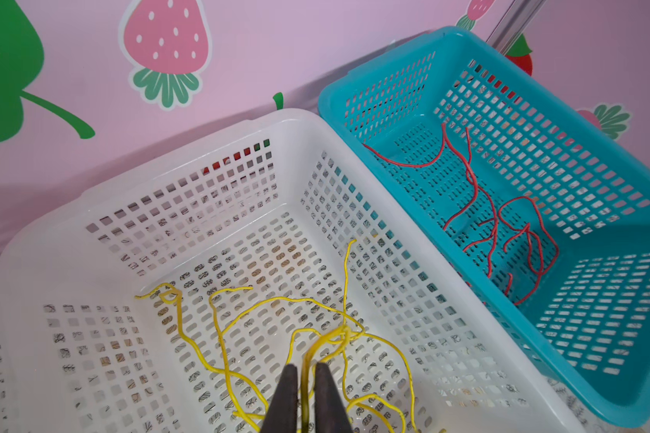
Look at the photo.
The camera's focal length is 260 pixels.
Q1. Which half of the frame is the better place to drop a tool that must not touch the part of the teal basket at [601, 324], right or left?
A) left
B) right
A1. A) left

Q2. Would the teal basket at [601, 324] appear on the left or right if this photo were shown unmirrored?
A) right
B) left
A2. A) right

